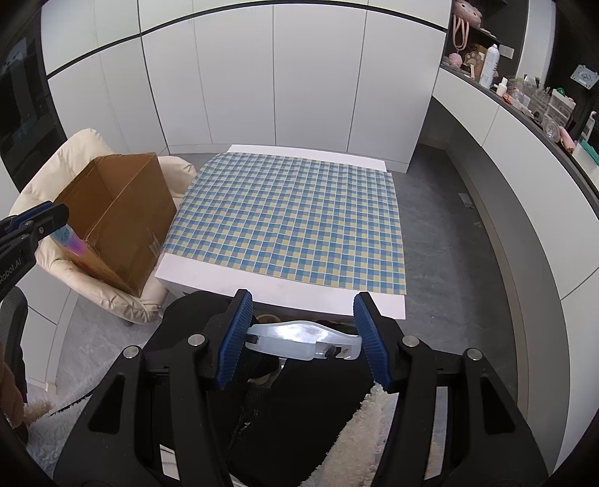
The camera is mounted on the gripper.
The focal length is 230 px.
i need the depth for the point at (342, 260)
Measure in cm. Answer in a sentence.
The point at (342, 260) sits 49.3 centimeters from the camera.
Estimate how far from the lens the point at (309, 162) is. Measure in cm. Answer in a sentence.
Relative to the camera, the point at (309, 162) sits at a depth of 71.0 centimeters.
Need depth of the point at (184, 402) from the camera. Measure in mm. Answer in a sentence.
The point at (184, 402) has a depth from the camera of 44 millimeters.
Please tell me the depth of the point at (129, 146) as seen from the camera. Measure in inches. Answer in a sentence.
The depth of the point at (129, 146) is 43.7 inches.
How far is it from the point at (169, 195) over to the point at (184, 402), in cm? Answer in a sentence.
Measured in 3D, the distance from the point at (169, 195) to the point at (184, 402) is 61.1 centimeters.
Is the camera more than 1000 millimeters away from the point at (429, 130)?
yes
